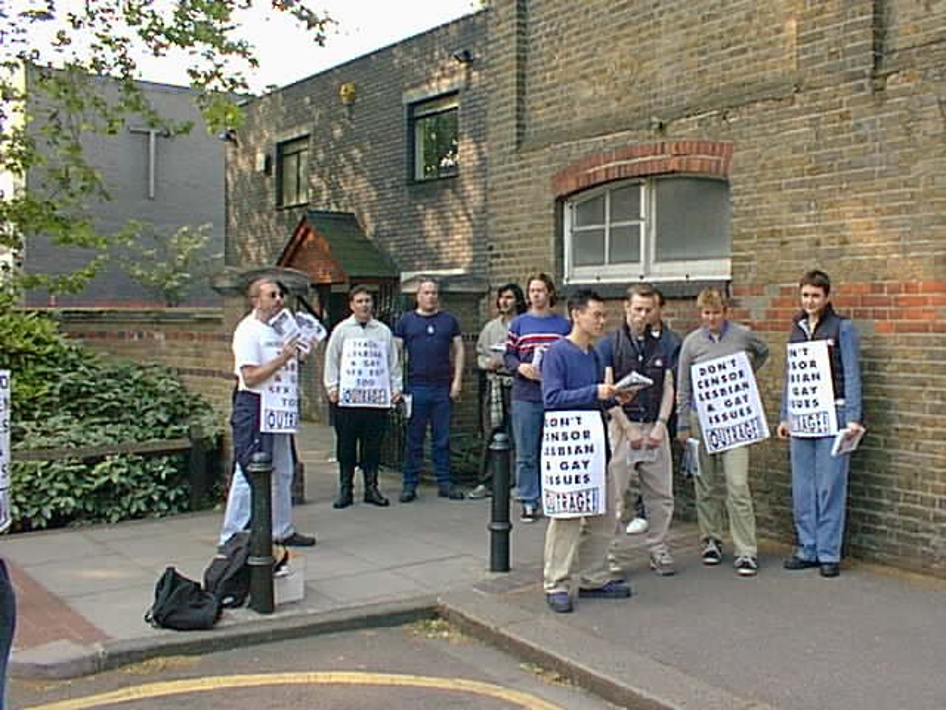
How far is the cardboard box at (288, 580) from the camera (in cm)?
659.0
